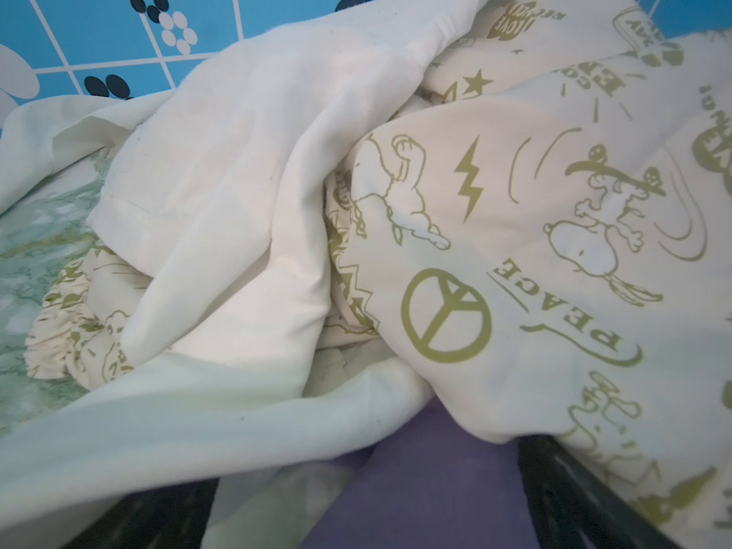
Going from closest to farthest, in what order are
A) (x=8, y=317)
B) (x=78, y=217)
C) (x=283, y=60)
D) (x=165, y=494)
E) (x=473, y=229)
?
(x=165, y=494) → (x=473, y=229) → (x=283, y=60) → (x=8, y=317) → (x=78, y=217)

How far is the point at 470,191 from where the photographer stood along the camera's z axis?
0.413ft

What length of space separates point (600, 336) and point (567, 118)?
81mm

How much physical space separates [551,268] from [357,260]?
0.253 ft

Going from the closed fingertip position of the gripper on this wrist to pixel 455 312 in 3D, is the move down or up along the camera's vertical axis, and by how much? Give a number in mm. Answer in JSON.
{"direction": "up", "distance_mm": 37}

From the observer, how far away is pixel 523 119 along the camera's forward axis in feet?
0.40

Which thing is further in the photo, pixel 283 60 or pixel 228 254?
pixel 283 60

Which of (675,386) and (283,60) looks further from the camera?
(283,60)

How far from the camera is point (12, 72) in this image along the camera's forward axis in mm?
353

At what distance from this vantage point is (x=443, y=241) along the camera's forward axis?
0.394ft

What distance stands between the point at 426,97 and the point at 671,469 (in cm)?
17.4

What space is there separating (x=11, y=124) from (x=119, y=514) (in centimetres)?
45.3

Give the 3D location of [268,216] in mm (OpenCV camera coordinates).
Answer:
(-44, -25, 139)

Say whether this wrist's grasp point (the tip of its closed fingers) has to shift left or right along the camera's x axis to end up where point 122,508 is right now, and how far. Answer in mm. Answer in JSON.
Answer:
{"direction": "left", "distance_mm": 50}

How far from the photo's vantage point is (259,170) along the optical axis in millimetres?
141

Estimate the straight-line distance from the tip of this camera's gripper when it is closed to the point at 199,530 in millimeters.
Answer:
51

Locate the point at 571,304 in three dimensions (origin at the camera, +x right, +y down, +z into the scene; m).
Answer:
(0.074, 0.010, 0.111)

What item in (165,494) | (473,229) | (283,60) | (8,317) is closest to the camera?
(165,494)

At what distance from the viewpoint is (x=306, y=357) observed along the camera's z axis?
12.2 centimetres

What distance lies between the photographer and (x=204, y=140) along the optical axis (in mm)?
172

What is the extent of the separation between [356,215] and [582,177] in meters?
0.09

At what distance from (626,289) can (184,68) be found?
463mm

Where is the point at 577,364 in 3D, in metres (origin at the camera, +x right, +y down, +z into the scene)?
(0.063, 0.025, 0.092)

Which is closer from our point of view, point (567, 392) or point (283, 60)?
point (567, 392)

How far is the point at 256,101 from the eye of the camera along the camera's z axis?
156 millimetres

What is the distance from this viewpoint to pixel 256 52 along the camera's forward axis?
17.2 cm

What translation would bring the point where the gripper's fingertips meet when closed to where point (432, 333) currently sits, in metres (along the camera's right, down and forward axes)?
(0.023, -0.030, 0.004)
